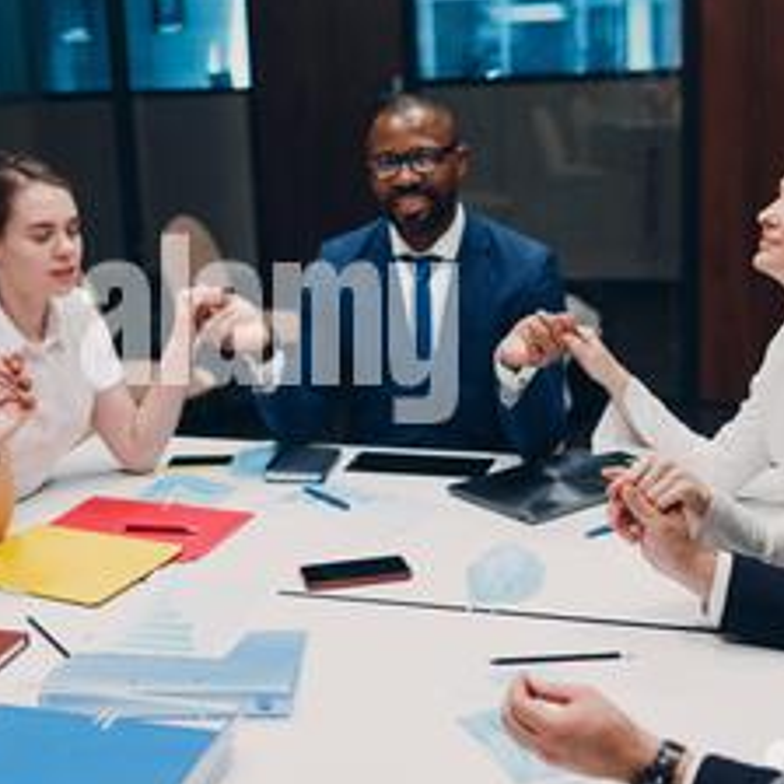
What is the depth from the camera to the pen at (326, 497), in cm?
256.0
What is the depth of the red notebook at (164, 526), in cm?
246.7
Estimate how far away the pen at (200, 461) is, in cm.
286.3
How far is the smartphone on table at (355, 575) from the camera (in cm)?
217.8
